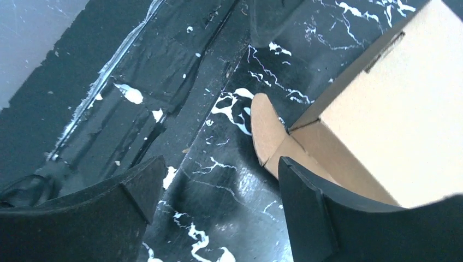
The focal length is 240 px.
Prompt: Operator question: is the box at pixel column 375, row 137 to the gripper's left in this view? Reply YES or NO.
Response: NO

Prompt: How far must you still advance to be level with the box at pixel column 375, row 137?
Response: The along-axis distance from the fingertips to the box at pixel column 375, row 137 works out to 1.3 inches.

